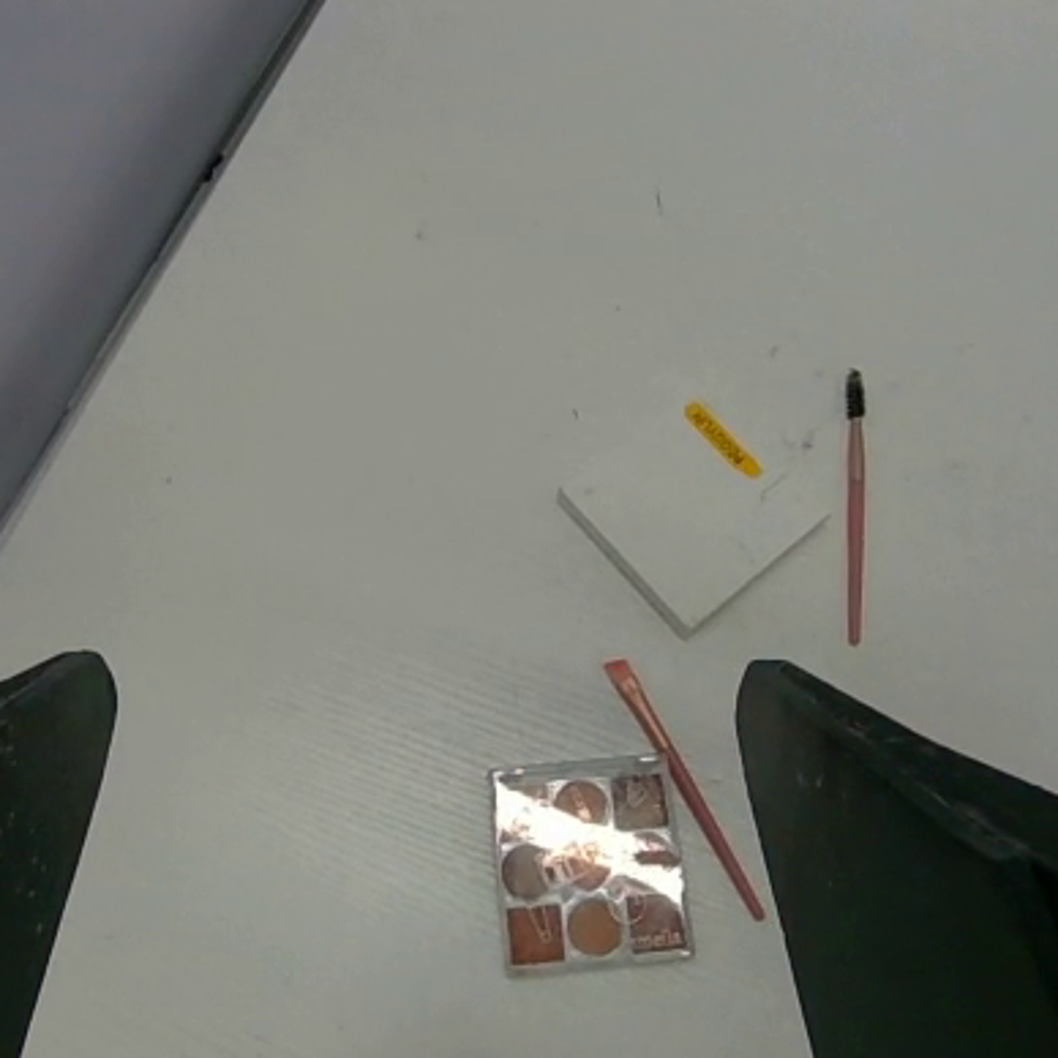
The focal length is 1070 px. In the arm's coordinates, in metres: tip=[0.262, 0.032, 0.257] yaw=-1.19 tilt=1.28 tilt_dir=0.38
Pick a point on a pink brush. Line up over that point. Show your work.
Pink brush: at (854, 508)
Where the gripper would land: (456, 874)
Gap right in the image ≈ 0.157 m
Gap up in the image ≈ 0.140 m
Image right, in the arm's axes = (cos(yaw), sin(yaw)) = (cos(-1.19), sin(-1.19)) = (0.372, -0.928)
Image up, in the arm's axes = (-sin(yaw), cos(yaw)) = (0.928, 0.372)
Move = gap right × image right + gap up × image up = 0.157 × (0.372, -0.928) + 0.140 × (0.928, 0.372) = (0.188, -0.094) m
Goal = tip + move = (0.262, 0.032) + (0.188, -0.094) = (0.450, -0.062) m
Distance to move = √(0.188² + (-0.094)²) = 0.210 m
Already lined up (within 0.02 m)? 0.210 ≥ 0.02, so no
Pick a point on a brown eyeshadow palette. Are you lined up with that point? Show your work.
Brown eyeshadow palette: at (590, 863)
Where the gripper would land: (456, 874)
Gap right in the image ≈ 0.046 m
Gap up in the image ≈ 0.003 m
Image right, in the arm's axes = (cos(yaw), sin(yaw)) = (cos(-1.19), sin(-1.19)) = (0.372, -0.928)
Image up, in the arm's axes = (-sin(yaw), cos(yaw)) = (0.928, 0.372)
Move = gap right × image right + gap up × image up = 0.046 × (0.372, -0.928) + 0.003 × (0.928, 0.372) = (0.020, -0.042) m
Goal = tip + move = (0.262, 0.032) + (0.020, -0.042) = (0.282, -0.010) m
Distance to move = √(0.020² + (-0.042)²) = 0.047 m
Lined up (within 0.02 m)? 0.047 ≥ 0.02, so no
